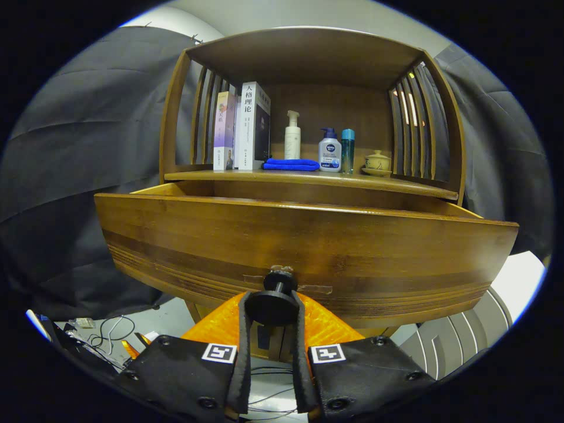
1. So how far away from us is the folded blue cloth seen at x=290, y=165 in this picture? Use cm. Leave out the unit.
45.3
2. How far is the white pump bottle seen at x=292, y=136 from me, looking through this camera? Use cm. Leave out the unit.
48.8
3. Determine whether the wooden cabinet seen at x=171, y=117 is positioned at a distance of less than 15cm from the camera.
No.
